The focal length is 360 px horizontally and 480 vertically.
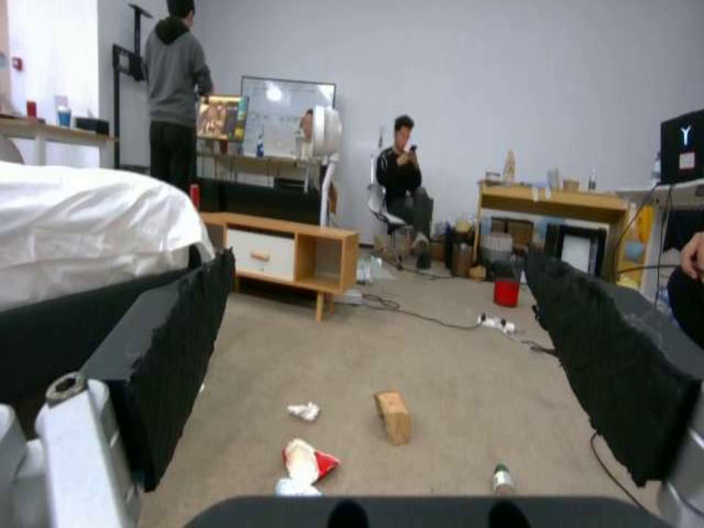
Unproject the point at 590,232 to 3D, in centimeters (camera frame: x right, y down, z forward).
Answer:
(228.7, -22.6, 342.4)

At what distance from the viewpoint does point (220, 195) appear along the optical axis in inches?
92.99

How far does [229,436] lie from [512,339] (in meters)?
1.643

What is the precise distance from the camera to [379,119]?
4686mm

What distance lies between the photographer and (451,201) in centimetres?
448.8

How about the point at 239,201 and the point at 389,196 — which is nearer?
the point at 239,201

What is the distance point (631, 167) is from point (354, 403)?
4.267 metres

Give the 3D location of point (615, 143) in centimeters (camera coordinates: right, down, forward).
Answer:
(294.2, -101.6, 398.4)

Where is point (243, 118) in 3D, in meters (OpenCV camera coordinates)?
(-1.058, -1.052, 3.426)

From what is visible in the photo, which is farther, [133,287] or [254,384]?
[254,384]

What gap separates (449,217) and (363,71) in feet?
5.998

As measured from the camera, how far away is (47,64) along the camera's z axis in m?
3.664

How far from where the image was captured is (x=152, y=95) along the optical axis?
9.033ft

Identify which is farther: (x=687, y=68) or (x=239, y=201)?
(x=687, y=68)

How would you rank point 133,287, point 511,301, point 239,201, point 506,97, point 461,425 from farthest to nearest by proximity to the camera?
1. point 506,97
2. point 511,301
3. point 239,201
4. point 461,425
5. point 133,287

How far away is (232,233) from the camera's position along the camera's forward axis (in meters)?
2.090

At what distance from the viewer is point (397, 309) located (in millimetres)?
2349

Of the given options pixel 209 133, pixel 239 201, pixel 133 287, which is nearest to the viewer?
pixel 133 287

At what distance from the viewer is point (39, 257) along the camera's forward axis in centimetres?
75.6

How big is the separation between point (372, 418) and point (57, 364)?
87.8 cm

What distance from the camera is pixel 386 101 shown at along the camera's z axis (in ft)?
15.246

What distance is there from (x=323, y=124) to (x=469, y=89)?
2682 millimetres

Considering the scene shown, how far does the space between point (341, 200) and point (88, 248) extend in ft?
13.431
